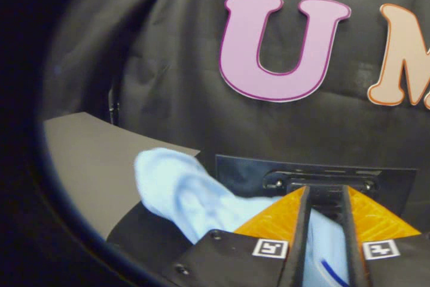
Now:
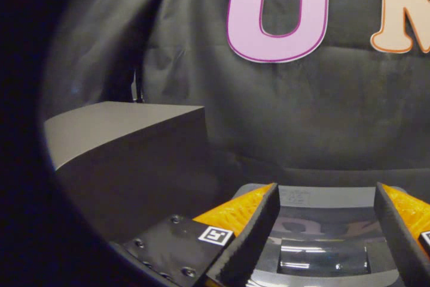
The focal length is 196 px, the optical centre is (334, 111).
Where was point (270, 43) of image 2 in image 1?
[264, 79]
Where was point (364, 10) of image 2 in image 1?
[365, 57]
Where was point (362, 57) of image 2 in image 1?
[355, 106]
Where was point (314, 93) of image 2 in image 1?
[303, 136]
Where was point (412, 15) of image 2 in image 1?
[409, 68]
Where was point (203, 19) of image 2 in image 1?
[195, 35]
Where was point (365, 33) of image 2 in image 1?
[362, 83]
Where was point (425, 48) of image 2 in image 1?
[414, 101]
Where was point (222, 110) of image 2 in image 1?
[203, 139]
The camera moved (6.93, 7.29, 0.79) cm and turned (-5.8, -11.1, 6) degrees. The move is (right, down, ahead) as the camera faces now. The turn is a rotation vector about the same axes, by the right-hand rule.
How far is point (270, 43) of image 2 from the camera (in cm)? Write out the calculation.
In image 1: (264, 79)
Lens distortion: too large to triangulate
Estimated depth ≈ 43.2 cm
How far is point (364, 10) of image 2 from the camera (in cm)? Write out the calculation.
In image 1: (365, 57)
Lens distortion: too large to triangulate
Estimated depth ≈ 40.2 cm
